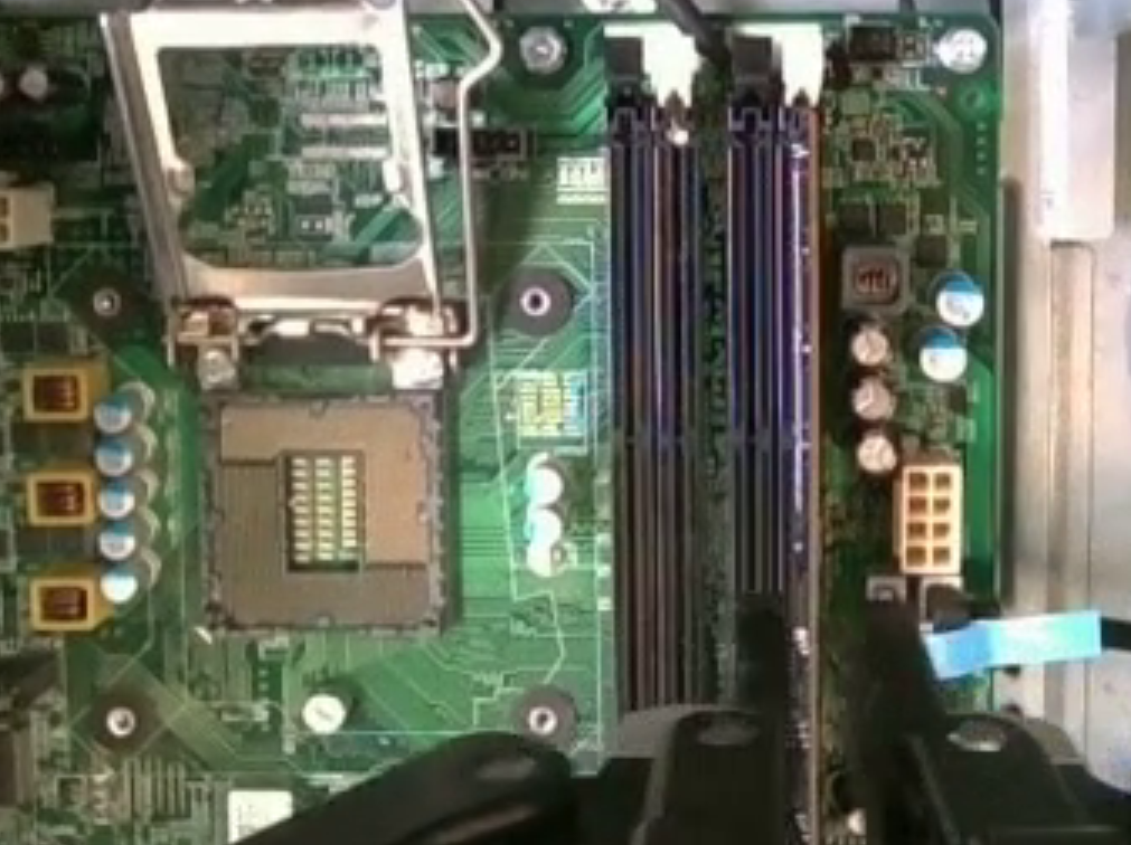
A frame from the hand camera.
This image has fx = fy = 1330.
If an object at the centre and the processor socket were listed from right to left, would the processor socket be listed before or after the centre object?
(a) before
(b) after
(b) after
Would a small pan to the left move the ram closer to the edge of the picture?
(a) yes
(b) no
(a) yes
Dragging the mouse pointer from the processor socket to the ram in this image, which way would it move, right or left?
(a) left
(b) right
(b) right
